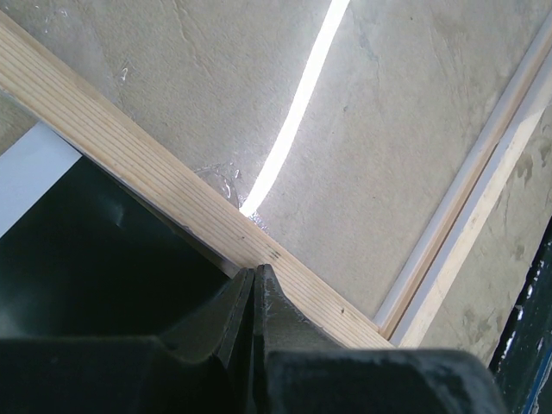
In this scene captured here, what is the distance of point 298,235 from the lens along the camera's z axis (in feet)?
0.598

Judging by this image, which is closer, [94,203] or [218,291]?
[94,203]

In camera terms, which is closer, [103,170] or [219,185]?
[103,170]

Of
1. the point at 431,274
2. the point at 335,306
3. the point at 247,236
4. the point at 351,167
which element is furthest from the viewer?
the point at 431,274

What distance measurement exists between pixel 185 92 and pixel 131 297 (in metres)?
0.082

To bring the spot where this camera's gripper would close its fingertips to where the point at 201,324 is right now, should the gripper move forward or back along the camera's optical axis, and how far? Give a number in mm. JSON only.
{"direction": "back", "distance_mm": 63}

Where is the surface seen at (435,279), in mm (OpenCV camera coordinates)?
(95, 43, 220)

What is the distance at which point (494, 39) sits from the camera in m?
0.246

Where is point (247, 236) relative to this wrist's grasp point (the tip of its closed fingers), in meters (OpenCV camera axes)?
(-0.003, -0.015, 0.000)

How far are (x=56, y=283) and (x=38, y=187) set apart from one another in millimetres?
33

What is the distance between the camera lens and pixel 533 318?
0.303 m

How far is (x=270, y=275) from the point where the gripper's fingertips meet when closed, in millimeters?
21

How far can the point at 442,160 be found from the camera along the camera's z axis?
23.1 centimetres

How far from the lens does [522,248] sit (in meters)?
0.290

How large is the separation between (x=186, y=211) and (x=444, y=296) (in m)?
0.191

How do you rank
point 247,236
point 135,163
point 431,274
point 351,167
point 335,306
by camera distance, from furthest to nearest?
1. point 431,274
2. point 351,167
3. point 335,306
4. point 247,236
5. point 135,163

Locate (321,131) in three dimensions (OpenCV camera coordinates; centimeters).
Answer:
(2.2, -3.7, 18.3)

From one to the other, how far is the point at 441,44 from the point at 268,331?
0.696 ft

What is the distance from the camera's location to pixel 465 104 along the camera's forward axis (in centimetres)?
23.7

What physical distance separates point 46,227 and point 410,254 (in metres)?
0.190

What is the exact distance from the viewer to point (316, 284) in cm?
16.5

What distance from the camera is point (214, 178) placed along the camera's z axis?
158mm

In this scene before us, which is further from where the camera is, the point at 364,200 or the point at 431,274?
the point at 431,274

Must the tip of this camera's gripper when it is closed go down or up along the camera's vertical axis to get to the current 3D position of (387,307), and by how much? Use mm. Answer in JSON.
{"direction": "down", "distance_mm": 32}

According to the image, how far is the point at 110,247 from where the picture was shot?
0.134m

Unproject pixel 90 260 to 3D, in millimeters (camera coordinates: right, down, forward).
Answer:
(-66, 19, 131)
